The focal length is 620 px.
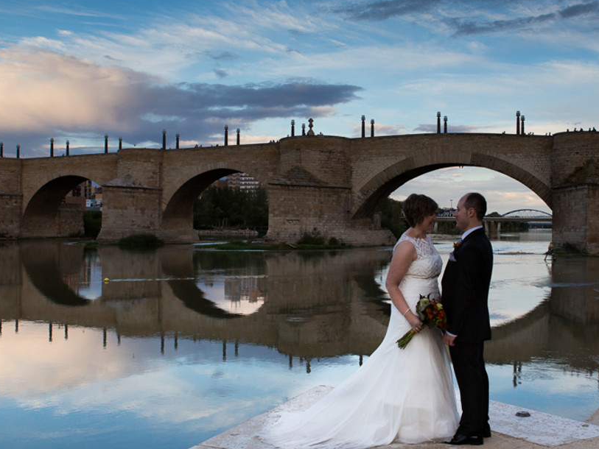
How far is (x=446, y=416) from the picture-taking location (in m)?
3.54

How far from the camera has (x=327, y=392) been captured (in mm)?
4200

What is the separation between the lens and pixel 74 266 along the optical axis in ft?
58.6

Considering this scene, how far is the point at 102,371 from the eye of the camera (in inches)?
225

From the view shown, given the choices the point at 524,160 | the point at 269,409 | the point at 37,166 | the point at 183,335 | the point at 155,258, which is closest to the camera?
the point at 269,409

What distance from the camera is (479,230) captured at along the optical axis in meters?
3.67

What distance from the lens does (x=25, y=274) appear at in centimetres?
1536

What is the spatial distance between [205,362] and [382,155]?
24595 millimetres

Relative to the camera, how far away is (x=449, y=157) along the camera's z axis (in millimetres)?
28021

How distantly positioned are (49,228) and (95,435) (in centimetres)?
4366

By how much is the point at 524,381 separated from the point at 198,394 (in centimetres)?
283

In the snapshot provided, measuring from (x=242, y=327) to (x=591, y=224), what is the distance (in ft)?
68.3

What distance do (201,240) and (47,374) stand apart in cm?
3826

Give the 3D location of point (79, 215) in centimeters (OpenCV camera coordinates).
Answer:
(-1698, -71, 4752)

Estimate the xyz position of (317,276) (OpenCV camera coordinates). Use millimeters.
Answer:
(442, 1253, 14999)

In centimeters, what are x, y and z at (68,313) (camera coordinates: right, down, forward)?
(-343, 132, 913)

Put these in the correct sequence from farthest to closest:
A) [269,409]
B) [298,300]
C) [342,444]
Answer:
[298,300] → [269,409] → [342,444]

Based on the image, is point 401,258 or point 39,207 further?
point 39,207

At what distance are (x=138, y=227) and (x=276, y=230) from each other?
958 cm

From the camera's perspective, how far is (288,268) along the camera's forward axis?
1744cm

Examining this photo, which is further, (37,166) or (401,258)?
(37,166)

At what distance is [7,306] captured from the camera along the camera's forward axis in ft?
31.9

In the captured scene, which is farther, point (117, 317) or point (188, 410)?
point (117, 317)
